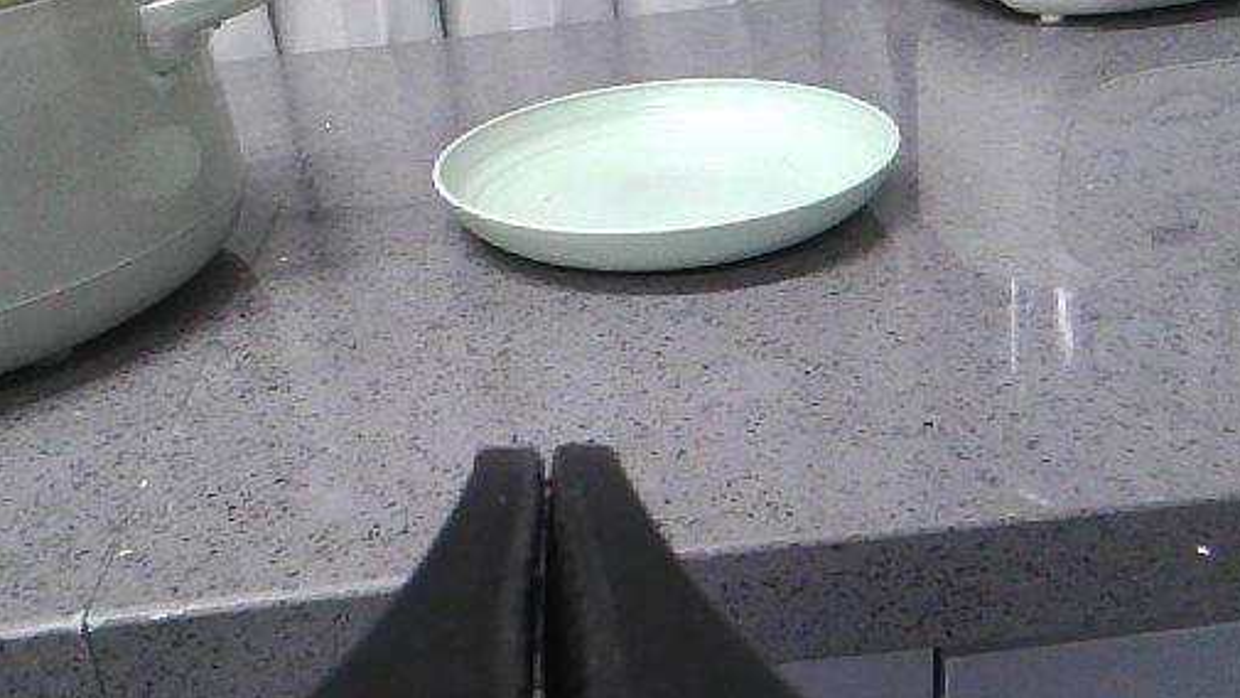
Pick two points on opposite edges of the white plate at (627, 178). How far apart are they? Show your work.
True size ≈ 19.0 cm
Edges: (439, 196), (894, 154)
Size in the image = √((894 − 439)² + (196 − 154)²) = 457 px
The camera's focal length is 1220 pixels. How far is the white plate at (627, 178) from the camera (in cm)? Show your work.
Depth = focal length × true size ÷ size in the image = 1220 × 19.0 ÷ 457 = 50.7 cm
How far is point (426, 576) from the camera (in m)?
0.090
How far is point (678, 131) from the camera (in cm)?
59.3
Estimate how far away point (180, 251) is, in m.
0.465
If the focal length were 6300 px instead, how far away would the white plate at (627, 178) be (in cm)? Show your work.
Depth = focal length × true size ÷ size in the image = 6300 × 19.0 ÷ 457 = 261.9 cm
